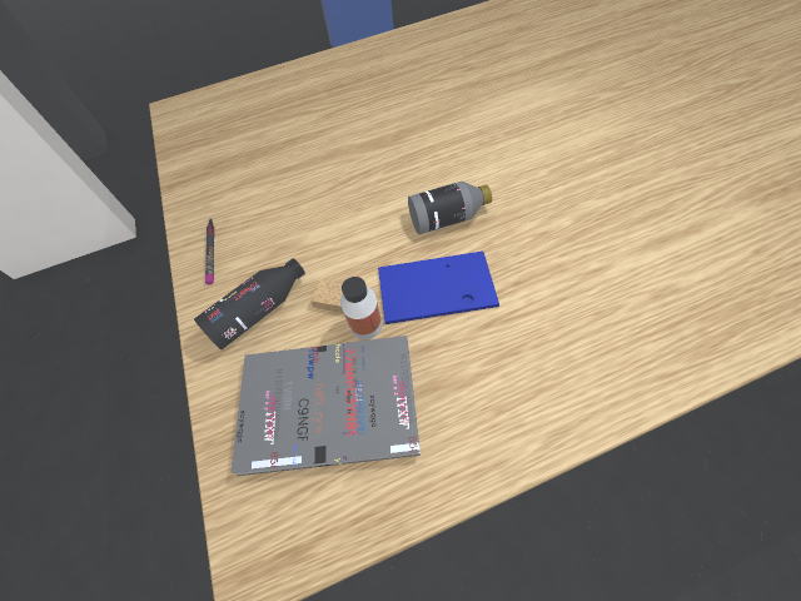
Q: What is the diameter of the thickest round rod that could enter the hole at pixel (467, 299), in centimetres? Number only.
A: 1.6
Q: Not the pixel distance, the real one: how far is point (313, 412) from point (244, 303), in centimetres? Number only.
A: 17.7
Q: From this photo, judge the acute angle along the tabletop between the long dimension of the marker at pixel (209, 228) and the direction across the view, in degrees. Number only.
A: 77
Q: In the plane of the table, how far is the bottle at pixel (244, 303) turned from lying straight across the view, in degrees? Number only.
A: 44
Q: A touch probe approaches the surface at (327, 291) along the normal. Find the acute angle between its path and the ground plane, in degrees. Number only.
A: 90
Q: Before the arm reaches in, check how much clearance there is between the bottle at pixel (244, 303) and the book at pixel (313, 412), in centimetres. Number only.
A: 3.0
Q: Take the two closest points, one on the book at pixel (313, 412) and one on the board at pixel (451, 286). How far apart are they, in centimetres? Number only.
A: 3.1
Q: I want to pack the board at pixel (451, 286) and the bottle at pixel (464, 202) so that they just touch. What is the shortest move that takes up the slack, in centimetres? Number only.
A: 4.5
